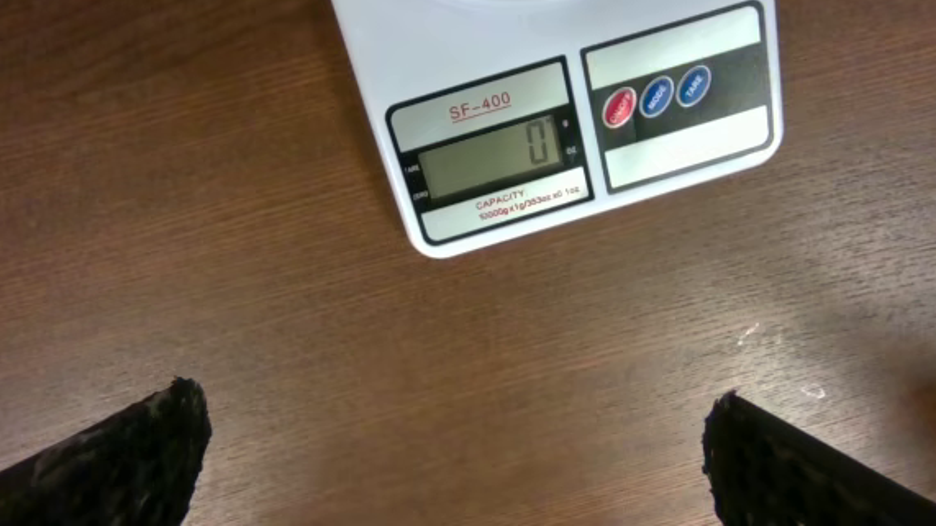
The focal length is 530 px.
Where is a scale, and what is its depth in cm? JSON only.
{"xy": [566, 56], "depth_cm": 19.1}
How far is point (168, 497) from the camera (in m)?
0.08
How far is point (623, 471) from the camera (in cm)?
25.0
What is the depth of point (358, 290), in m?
0.23
